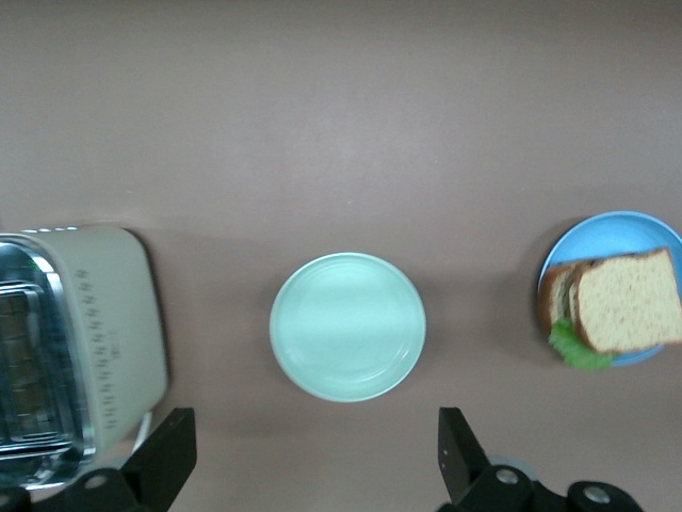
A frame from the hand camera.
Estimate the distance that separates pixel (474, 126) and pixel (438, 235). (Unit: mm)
143 millimeters
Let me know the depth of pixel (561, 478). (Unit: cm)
57.9 centimeters
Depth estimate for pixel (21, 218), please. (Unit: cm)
54.4 centimeters
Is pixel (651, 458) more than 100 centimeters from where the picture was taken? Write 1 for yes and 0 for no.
0
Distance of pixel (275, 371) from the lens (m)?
0.567 meters
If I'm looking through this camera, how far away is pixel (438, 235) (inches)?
21.1 inches
